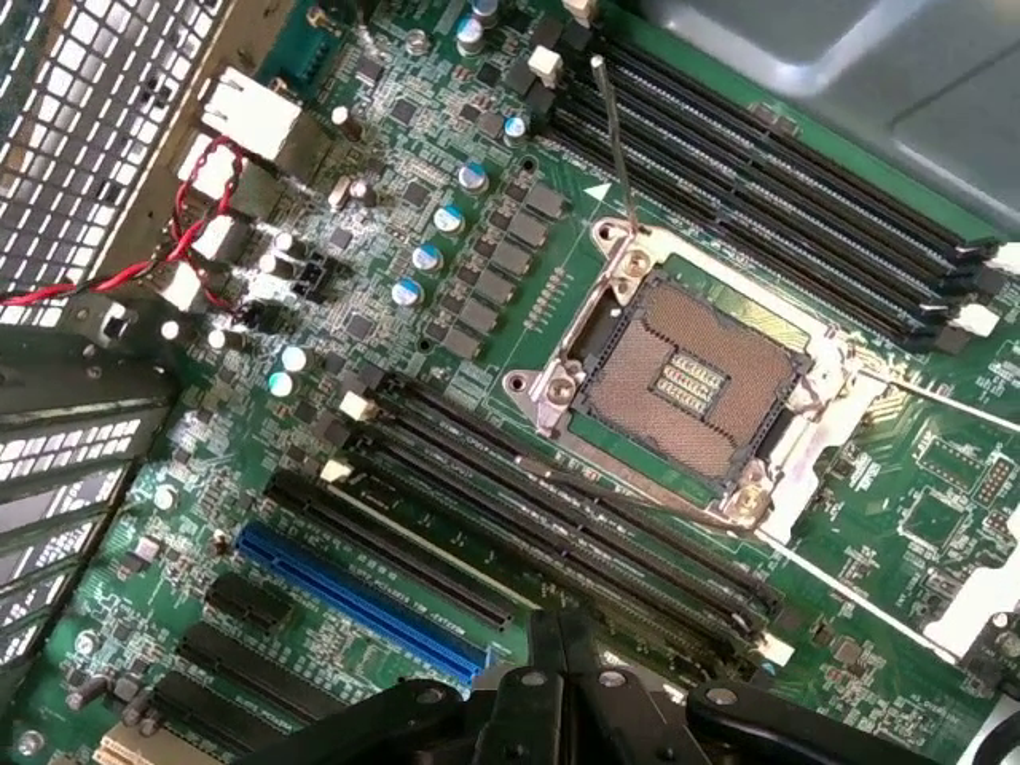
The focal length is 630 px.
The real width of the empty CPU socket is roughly 0.06 meters.
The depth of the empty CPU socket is 0.20 meters.
